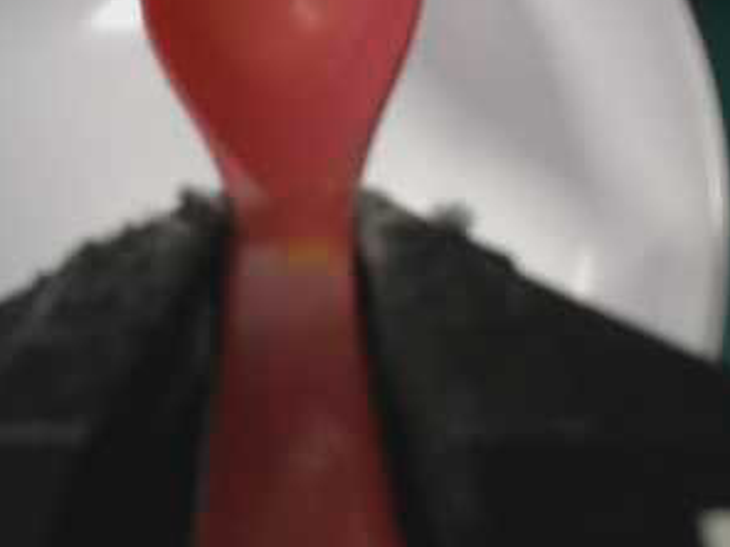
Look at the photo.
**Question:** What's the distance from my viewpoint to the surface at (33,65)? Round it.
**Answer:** 26 centimeters, roughly.

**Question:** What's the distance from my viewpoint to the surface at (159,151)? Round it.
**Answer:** 26 centimeters, roughly.

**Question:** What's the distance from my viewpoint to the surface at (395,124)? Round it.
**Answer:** 25 centimeters, roughly.

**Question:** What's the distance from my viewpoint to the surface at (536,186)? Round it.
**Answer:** 23 centimeters, roughly.

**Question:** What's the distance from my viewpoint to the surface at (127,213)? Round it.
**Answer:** 26 centimeters, roughly.

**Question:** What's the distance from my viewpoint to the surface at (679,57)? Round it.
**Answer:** 20 centimeters, roughly.

